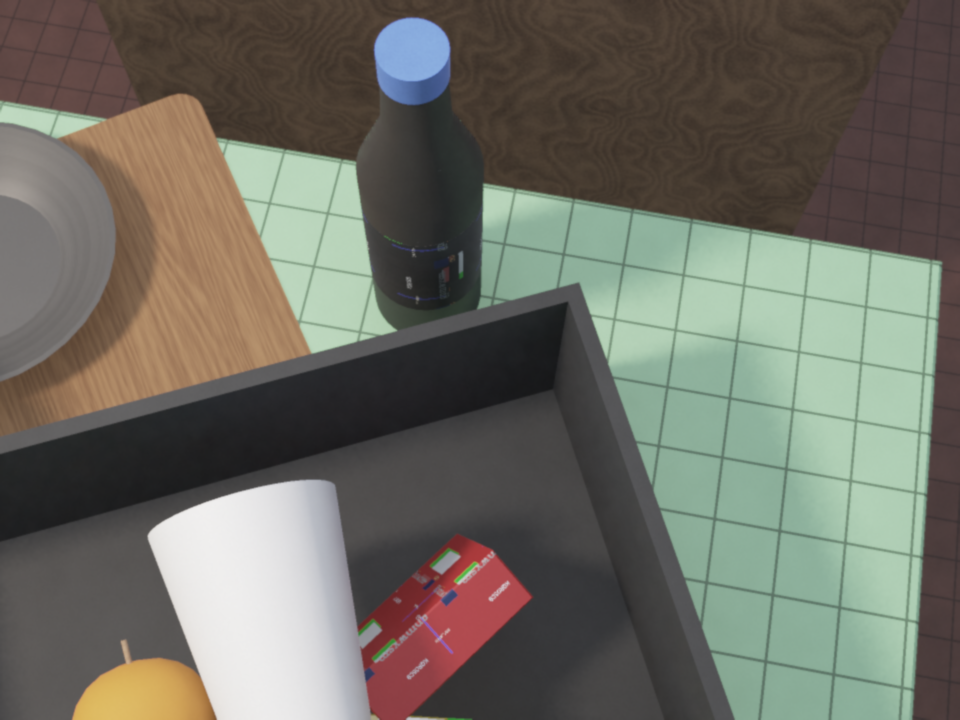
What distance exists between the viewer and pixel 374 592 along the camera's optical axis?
0.68 meters

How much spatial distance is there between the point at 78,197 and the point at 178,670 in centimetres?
30.6

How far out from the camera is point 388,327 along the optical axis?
0.73 m

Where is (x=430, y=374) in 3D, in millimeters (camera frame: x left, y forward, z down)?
(24, 643, 7)

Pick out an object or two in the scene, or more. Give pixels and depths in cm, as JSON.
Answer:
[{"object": "box", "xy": [435, 625], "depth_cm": 59.0}]

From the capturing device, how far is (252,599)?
53.3 cm

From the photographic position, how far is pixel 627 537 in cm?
62.0

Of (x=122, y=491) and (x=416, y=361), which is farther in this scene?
(x=122, y=491)

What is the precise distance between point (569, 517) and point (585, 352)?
0.12m

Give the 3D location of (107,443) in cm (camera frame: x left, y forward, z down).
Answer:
(17.1, 60.3, 3.8)

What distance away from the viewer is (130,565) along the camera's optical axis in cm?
67.9

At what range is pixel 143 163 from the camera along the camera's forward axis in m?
0.77

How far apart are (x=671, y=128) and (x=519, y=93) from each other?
0.480 feet

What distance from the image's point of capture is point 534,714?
0.65 meters

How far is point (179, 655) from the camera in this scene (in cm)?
66.2

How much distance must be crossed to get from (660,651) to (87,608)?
290mm

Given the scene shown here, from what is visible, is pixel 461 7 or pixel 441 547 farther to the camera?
pixel 461 7

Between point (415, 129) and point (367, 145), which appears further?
point (367, 145)
